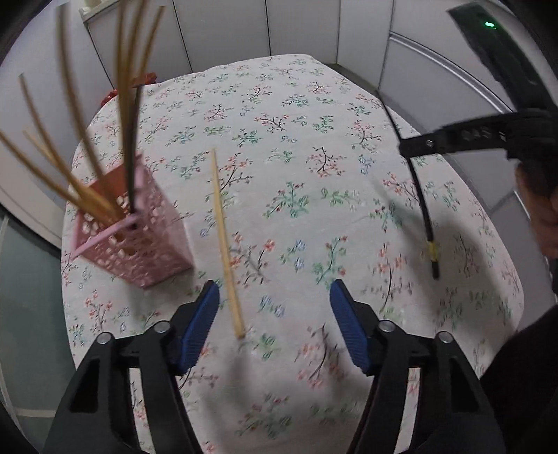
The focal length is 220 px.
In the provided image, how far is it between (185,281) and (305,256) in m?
0.119

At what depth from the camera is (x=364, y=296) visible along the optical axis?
174mm

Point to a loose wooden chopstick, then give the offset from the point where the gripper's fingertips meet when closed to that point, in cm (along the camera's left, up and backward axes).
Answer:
(225, 244), offset (4.8, 2.1, -7.5)

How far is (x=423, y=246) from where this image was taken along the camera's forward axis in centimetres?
19.0

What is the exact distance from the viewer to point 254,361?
0.155m

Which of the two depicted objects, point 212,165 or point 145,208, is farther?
point 212,165

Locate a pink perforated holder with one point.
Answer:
(140, 241)

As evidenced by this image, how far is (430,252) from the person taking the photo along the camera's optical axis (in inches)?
6.96

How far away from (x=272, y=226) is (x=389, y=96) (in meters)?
0.949

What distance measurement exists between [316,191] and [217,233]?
0.376 ft

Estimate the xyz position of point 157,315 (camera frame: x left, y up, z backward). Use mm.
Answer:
(116, -83, -177)

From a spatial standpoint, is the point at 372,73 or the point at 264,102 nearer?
the point at 264,102

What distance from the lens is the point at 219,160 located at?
266mm

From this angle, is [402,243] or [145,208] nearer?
[145,208]

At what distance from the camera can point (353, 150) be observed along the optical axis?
0.259m

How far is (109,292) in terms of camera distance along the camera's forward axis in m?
0.188

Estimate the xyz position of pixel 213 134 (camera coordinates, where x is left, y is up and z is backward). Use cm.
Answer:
(9.3, 14.5, -29.2)

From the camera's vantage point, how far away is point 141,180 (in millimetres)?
129

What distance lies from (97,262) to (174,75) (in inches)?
40.82

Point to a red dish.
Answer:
[107, 98]

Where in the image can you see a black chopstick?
(420, 196)
